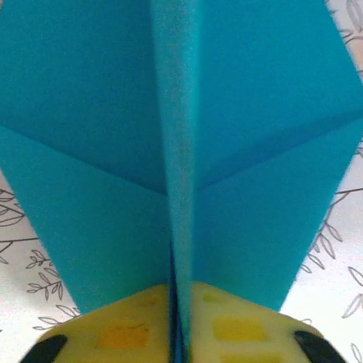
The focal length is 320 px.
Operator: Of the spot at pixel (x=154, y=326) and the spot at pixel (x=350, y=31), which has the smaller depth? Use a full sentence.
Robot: Between the spot at pixel (x=154, y=326) and the spot at pixel (x=350, y=31), the one closer to the camera is the spot at pixel (x=154, y=326).
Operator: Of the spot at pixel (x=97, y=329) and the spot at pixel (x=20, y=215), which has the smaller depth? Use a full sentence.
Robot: Between the spot at pixel (x=97, y=329) and the spot at pixel (x=20, y=215), the one closer to the camera is the spot at pixel (x=97, y=329).
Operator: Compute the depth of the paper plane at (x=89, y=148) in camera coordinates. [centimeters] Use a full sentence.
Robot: The paper plane at (x=89, y=148) appears at a camera distance of 8.5 centimeters.
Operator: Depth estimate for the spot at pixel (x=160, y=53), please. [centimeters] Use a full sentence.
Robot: Looking through the camera, the spot at pixel (x=160, y=53) is about 8.3 centimeters away.
